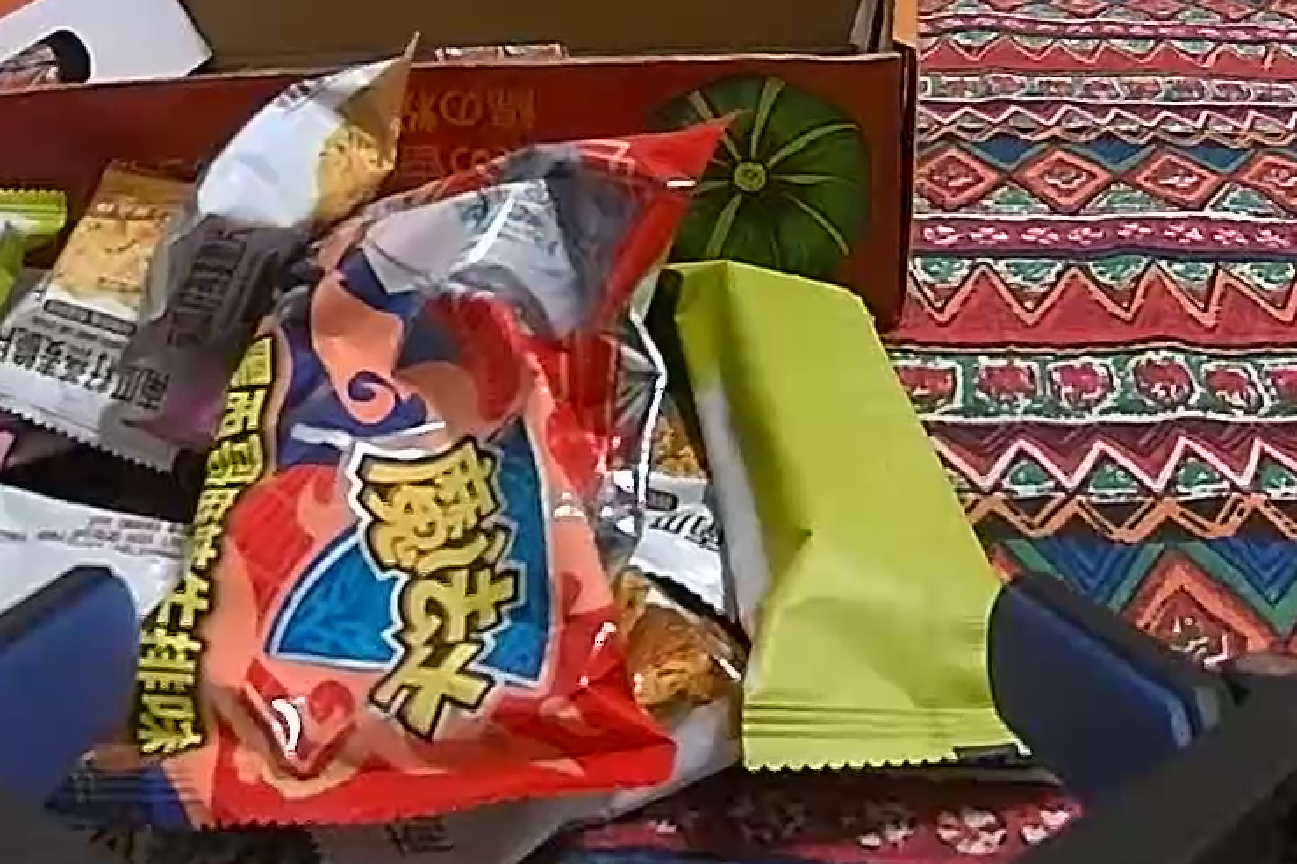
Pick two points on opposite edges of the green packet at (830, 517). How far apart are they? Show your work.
Physical size ~ 4.1 cm
Opposite edges: (720, 533), (958, 499)
Size in pixels = sqrt((958 - 720)**2 + (533 - 499)**2) = 240 px
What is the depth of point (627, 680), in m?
0.173
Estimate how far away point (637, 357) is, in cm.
23.0
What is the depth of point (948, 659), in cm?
18.3
